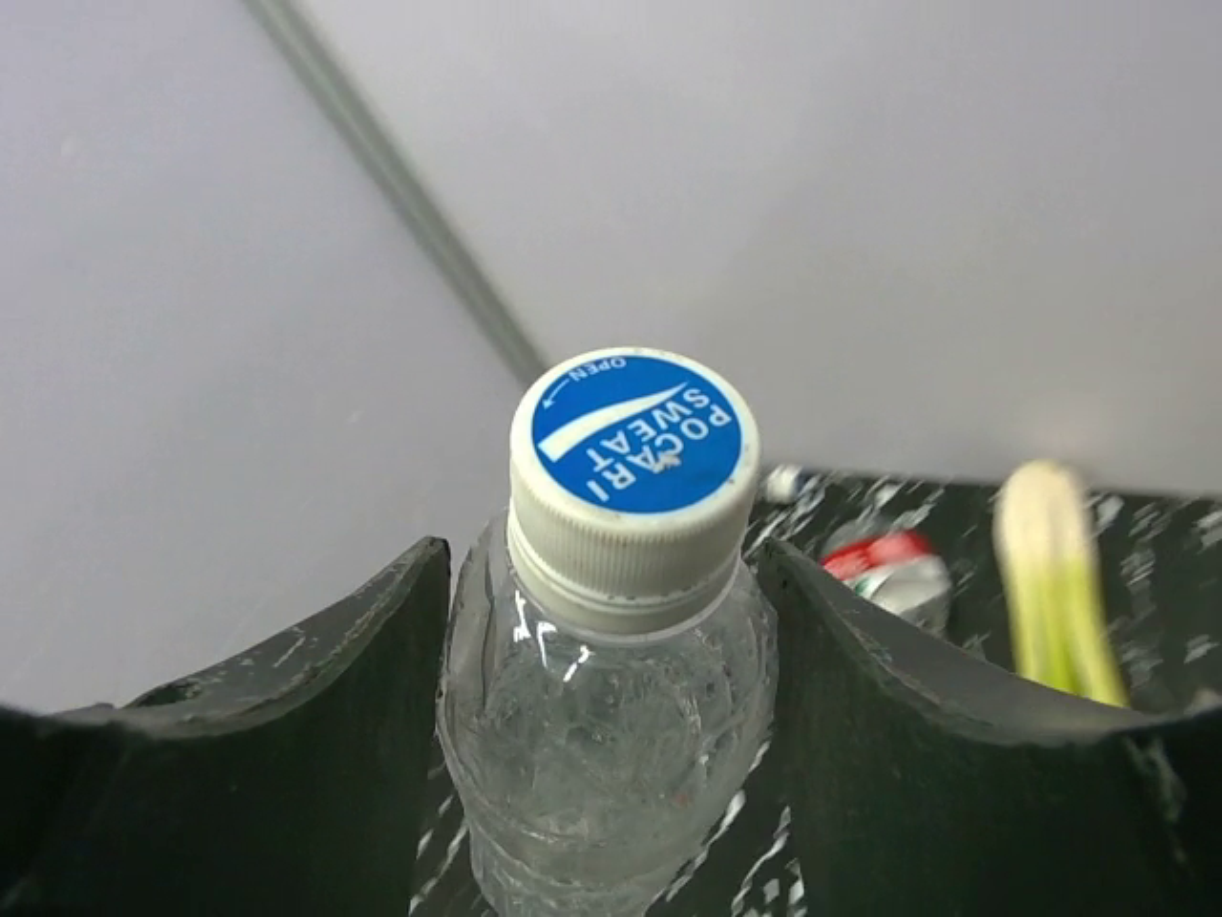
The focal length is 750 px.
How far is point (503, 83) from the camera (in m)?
0.59
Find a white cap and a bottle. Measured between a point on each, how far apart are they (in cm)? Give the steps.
White cap: at (634, 444), depth: about 9.9 cm
Bottle: at (608, 673), depth: about 11.3 cm
Offset in the image plane: about 3.4 cm
Depth offset = 11.3 - 9.9 = 1.4 cm
Straight-line distance = sqrt(offset in the image plane^2 + depth offset^2) = sqrt(3.4^2 + 1.4^2) = 3.7 cm
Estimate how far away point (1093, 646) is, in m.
0.47
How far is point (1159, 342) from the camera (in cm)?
46.9
